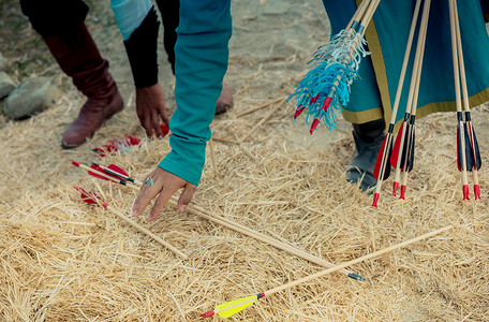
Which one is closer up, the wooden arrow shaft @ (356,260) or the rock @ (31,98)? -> The wooden arrow shaft.
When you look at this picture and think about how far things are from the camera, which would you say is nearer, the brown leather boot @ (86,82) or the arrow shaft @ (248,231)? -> The arrow shaft.
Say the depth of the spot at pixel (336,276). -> 1.37 m.
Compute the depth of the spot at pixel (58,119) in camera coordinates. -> 2.28 m.
